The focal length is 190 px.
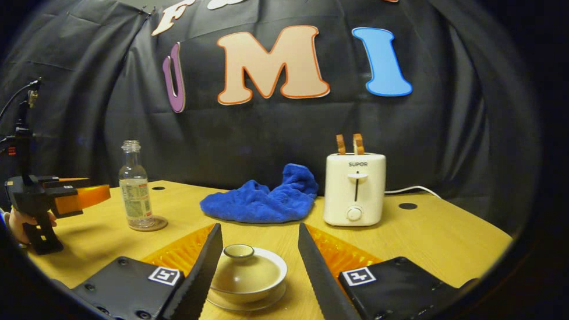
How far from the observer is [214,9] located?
55.6cm

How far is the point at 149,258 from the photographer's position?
7.6 centimetres

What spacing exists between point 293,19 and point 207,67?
0.403 metres

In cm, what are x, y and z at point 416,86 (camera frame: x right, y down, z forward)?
(45.3, -26.3, 47.0)

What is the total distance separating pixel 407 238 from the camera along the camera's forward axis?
0.276 m

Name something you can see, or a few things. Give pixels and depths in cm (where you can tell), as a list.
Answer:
- bottle [135, 185]: 27.7 cm
- lid [239, 251]: 15.2 cm
- wooden table [439, 235]
- crumpled blue towel [258, 201]: 45.2 cm
- white toaster [354, 188]: 35.6 cm
- cream teacup [246, 277]: 13.2 cm

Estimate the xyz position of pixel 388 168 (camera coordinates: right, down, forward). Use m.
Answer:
(0.344, 0.038, 0.549)

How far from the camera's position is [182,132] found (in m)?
0.664

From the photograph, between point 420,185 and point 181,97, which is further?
point 181,97

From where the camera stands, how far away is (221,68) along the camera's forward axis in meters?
0.588

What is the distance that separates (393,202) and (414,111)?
1.099 ft

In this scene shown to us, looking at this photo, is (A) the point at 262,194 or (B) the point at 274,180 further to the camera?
(B) the point at 274,180

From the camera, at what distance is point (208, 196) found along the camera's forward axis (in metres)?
0.477

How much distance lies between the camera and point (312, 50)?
526 millimetres

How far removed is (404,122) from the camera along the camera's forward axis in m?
0.503

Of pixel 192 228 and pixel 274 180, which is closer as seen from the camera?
pixel 192 228

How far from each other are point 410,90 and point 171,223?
80.6 centimetres

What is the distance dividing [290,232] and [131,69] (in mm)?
1185
